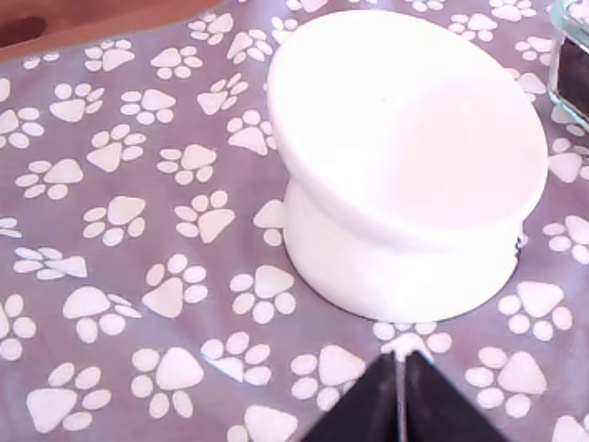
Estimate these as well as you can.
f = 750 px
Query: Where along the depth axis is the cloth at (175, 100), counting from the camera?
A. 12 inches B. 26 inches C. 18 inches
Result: C
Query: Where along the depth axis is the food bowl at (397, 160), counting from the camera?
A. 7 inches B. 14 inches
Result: B
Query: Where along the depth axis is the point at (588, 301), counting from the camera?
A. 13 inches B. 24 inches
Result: A
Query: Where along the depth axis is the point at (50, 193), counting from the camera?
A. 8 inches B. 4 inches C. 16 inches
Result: C
